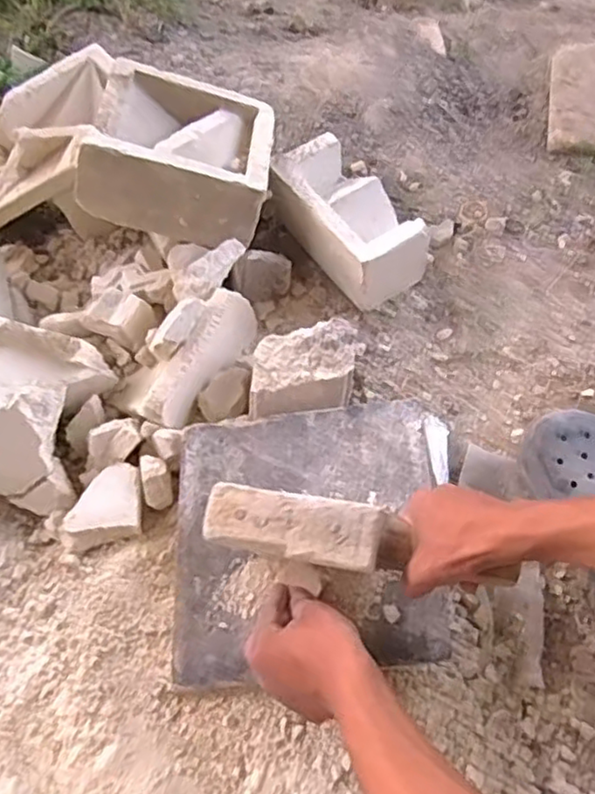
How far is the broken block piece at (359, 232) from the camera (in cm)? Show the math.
Edges: (286, 152), (410, 289)
Physical size ≈ 23.1 cm
Size in pixels = sqrt((410 - 286)^2 + (289 - 152)^2) = 185 px
Focal length ≈ 670 px
Depth = focal length * physical size / size in pixels = 670 * 23.1 / 185 = 83.7 cm
